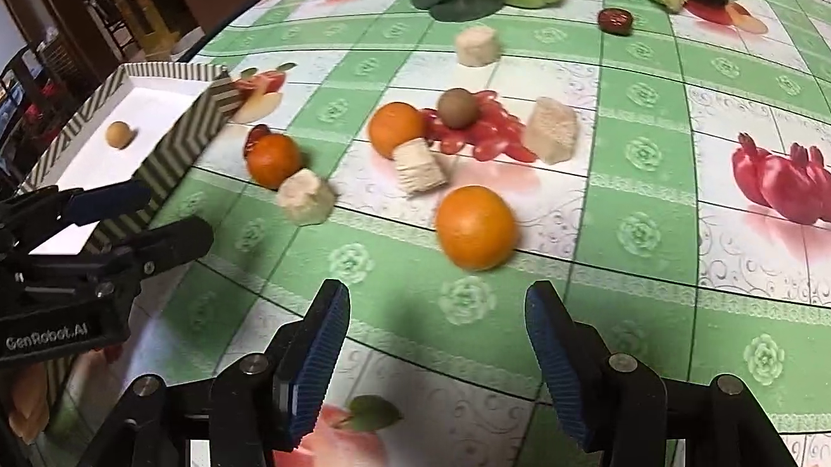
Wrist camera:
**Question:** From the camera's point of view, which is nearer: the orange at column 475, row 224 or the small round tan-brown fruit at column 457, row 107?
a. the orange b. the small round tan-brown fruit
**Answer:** a.

